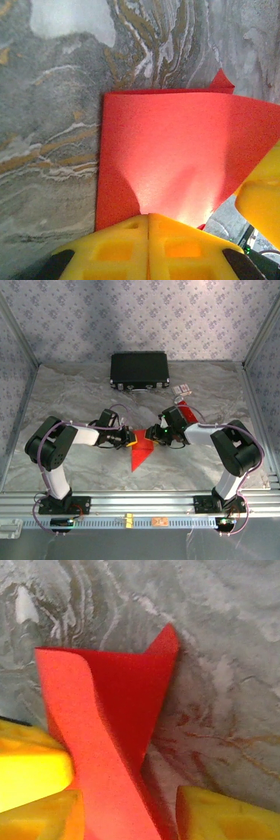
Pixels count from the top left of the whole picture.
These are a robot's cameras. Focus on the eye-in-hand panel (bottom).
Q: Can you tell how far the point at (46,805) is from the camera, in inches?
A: Close to 3.1 inches.
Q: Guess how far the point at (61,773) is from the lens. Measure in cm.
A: The camera is 13.0 centimeters from the point at (61,773).
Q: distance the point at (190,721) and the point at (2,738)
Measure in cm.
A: Straight line: 8.7 centimeters.
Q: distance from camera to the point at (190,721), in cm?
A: 9.2 centimeters from the camera.
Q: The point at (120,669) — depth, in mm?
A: Looks like 92 millimeters.
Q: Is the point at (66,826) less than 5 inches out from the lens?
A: Yep.
